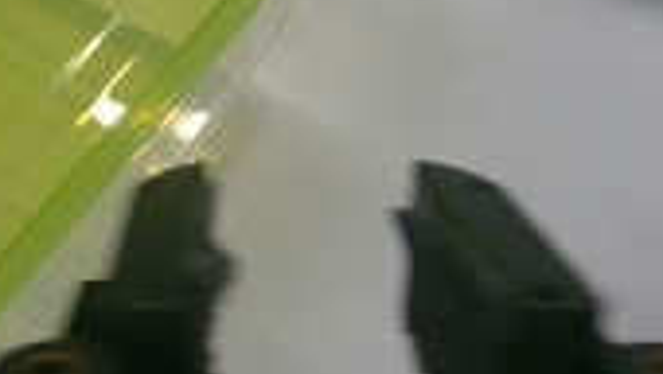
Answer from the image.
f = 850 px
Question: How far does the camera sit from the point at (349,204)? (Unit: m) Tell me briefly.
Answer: The depth is 0.179m.

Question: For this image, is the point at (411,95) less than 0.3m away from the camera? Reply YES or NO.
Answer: YES

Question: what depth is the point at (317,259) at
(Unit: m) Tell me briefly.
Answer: About 0.175m.

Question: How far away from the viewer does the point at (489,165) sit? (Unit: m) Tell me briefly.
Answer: Maybe 0.179m.

